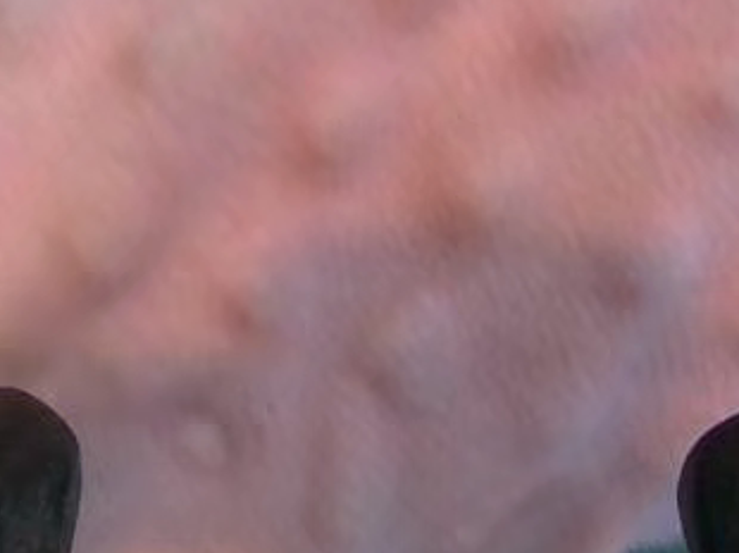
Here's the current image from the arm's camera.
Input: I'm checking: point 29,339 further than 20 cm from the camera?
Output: No
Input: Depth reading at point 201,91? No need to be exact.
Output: 11 cm
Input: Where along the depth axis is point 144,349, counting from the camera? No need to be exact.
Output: 11 cm
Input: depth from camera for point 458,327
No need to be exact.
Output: 12 cm
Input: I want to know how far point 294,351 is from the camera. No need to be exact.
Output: 11 cm
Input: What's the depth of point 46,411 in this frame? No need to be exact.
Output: 9 cm
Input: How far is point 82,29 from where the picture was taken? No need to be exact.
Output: 11 cm
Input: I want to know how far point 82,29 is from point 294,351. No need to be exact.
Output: 4 cm
